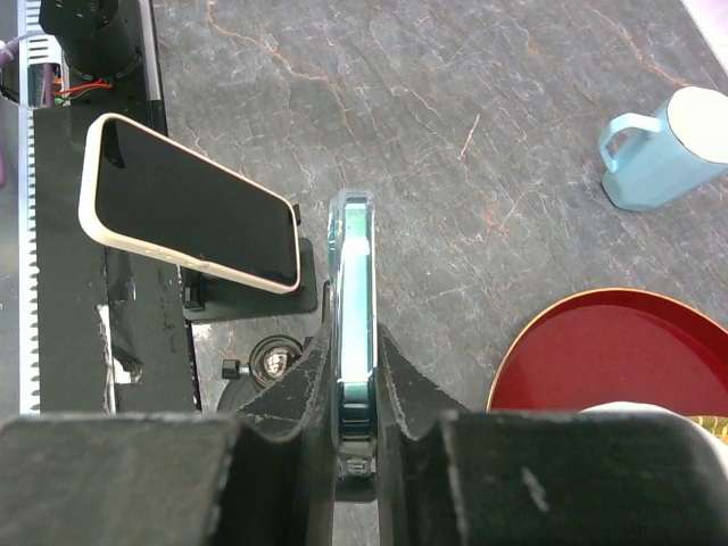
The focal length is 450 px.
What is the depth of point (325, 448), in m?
0.089
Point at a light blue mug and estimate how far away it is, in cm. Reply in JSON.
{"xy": [676, 152], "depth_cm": 38.5}
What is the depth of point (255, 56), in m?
0.485
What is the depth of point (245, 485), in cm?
4.2
